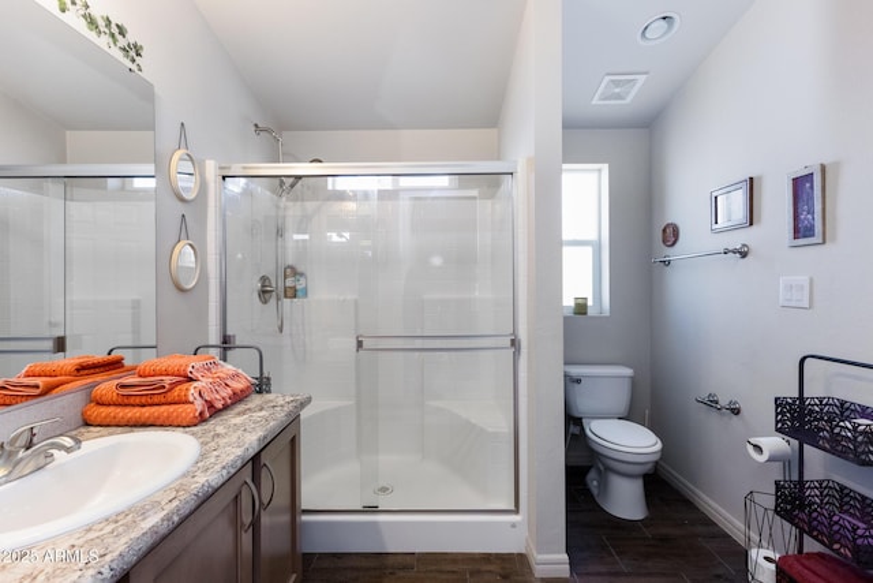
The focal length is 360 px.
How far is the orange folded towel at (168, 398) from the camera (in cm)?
103.7
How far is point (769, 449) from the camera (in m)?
1.387
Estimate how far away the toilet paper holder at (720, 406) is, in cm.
184.2
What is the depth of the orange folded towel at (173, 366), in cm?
111.7
